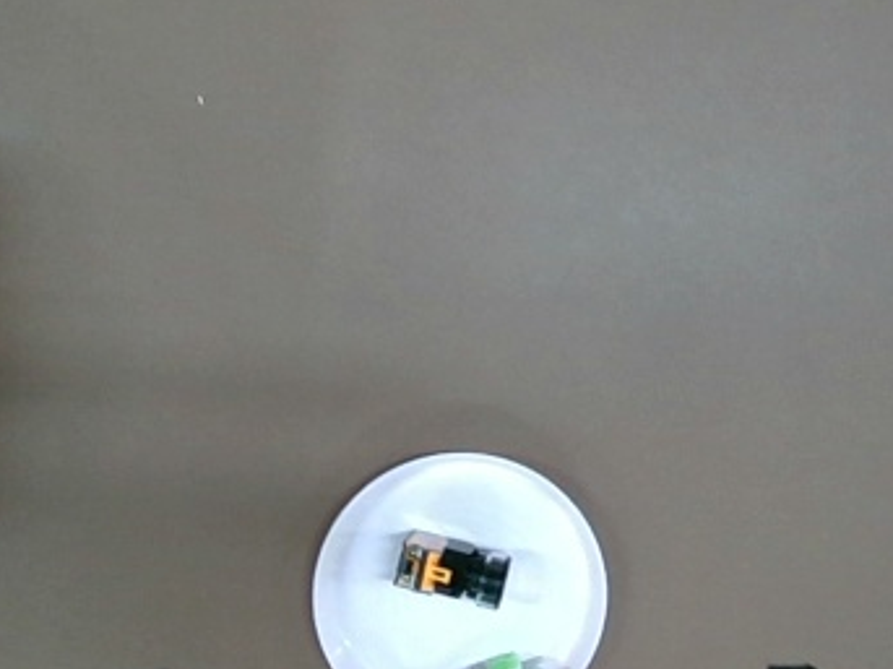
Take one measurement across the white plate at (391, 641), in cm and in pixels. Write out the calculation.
Actual span ≈ 18.5 cm
Edges: (313, 597), (605, 597)
Span in the image = 605 − 313 = 292 px
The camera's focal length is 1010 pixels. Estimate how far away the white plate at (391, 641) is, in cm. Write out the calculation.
Distance from the camera = focal length × actual span / span in the image = 1010 × 18.5 / 292 = 64.0 cm
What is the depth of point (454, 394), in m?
0.64
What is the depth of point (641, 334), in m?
0.65
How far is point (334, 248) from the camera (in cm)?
63.3
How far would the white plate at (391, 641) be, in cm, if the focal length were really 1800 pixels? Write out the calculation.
Distance from the camera = focal length × actual span / span in the image = 1800 × 18.5 / 292 = 114.0 cm
